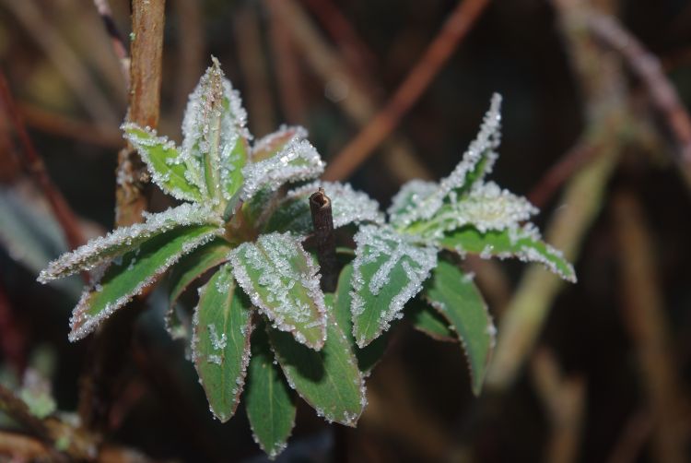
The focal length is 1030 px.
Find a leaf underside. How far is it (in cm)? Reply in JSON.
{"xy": [221, 341], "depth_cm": 24.2}
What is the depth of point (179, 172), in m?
0.249
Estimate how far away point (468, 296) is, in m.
0.270
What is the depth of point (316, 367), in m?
0.243
